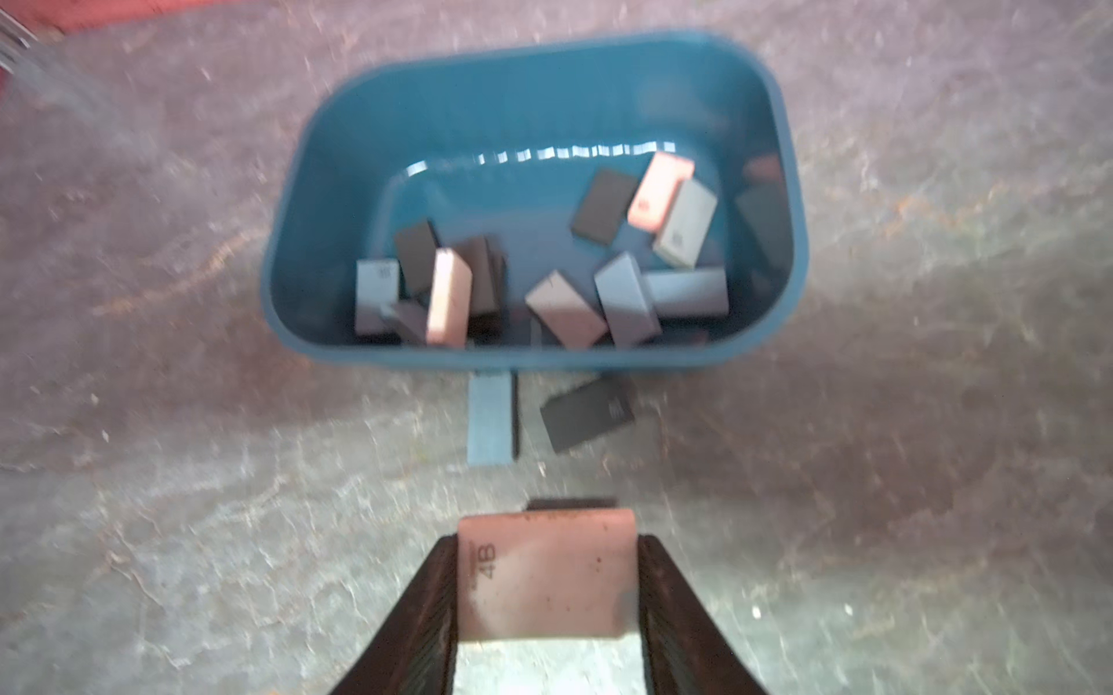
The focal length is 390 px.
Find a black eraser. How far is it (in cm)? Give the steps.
Pixel: (589, 411)
Edge pixels: (546, 428), (626, 396)
Size in pixels = √((626 − 546)² + (428 − 396)²) = 86 px
Real size ≈ 4.4 cm
Distance = focal length × real size / size in pixels = 390 × 4.4 / 86 = 20.0 cm
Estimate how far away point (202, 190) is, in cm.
30.5
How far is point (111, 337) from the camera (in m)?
0.274
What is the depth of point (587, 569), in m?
0.090
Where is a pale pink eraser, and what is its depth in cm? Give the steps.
Pixel: (670, 167)
Edge pixels: (642, 229), (677, 156)
Size in pixels = √((677 − 642)² + (229 − 156)²) = 81 px
Real size ≈ 4.8 cm
Distance = focal length × real size / size in pixels = 390 × 4.8 / 81 = 23.1 cm
